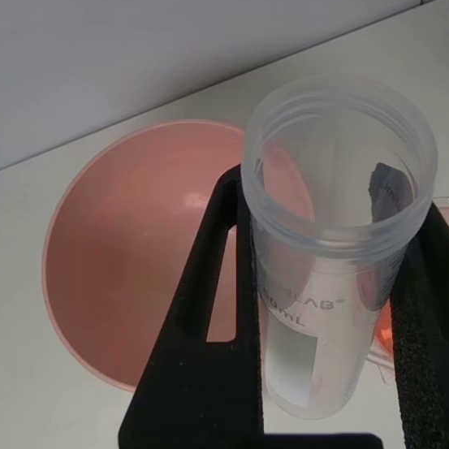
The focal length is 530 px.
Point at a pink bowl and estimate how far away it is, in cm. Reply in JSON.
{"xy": [131, 209], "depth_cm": 33.4}
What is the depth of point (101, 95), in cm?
36.5
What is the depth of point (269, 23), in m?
0.362
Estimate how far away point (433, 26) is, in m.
0.385
